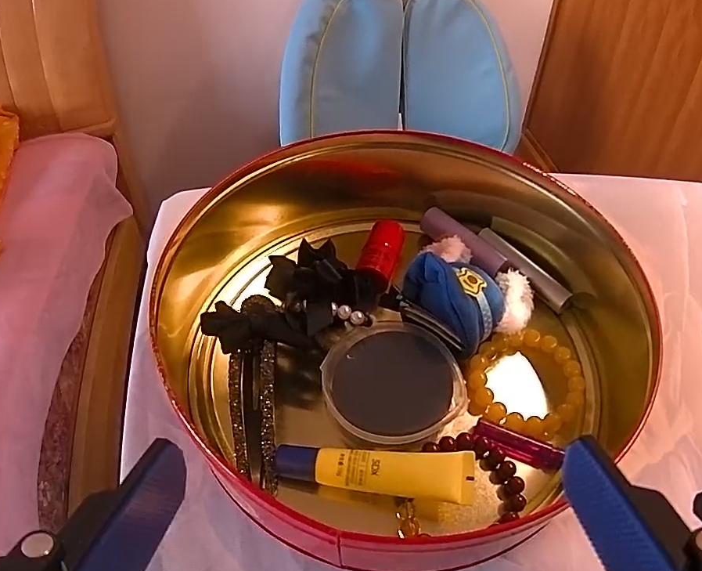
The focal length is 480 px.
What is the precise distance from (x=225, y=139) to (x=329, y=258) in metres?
0.990

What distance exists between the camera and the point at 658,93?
0.719 metres

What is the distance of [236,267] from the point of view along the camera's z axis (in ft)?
1.035

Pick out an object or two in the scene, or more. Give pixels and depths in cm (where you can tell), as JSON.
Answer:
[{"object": "light blue bag", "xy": [459, 66], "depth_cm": 75.4}, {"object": "blue plush", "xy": [464, 291], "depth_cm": 26.1}, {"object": "yellow bead bracelet", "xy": [566, 386]}, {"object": "round red tin", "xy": [425, 551], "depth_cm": 15.0}, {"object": "yellow tube", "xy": [394, 472], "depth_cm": 21.8}, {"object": "round compact", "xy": [394, 386], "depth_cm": 25.6}]

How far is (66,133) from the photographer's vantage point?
0.910m

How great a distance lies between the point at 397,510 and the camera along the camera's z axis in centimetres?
22.4

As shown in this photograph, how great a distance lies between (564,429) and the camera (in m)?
0.257

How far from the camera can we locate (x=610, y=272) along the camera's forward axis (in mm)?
268

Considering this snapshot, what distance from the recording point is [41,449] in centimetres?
58.7

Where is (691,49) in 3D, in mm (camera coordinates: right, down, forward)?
(582, -423, 605)

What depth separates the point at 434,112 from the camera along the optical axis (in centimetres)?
80.3

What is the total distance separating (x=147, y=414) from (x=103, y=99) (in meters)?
0.912

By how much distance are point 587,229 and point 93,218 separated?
867 mm

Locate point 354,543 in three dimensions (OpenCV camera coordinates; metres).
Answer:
(0.001, 0.088, 0.149)

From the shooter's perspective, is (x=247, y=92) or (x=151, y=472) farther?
(x=247, y=92)

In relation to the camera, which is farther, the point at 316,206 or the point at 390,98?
the point at 390,98

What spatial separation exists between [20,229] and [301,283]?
0.717 metres

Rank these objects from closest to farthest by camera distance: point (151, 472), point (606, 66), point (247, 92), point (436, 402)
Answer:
point (151, 472), point (436, 402), point (606, 66), point (247, 92)
